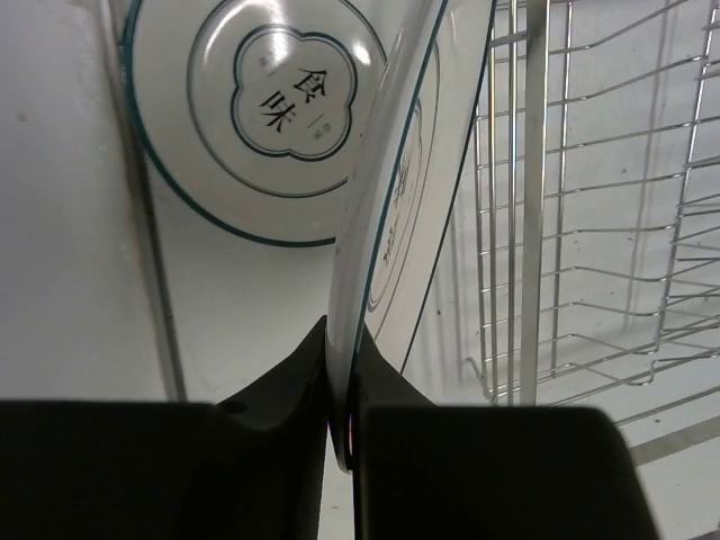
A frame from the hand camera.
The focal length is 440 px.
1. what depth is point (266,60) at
9.5 inches
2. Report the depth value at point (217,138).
9.8 inches
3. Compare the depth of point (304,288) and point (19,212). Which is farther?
Point (304,288)
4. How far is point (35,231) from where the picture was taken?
9.7 inches
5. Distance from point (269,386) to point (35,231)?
9.3 inches
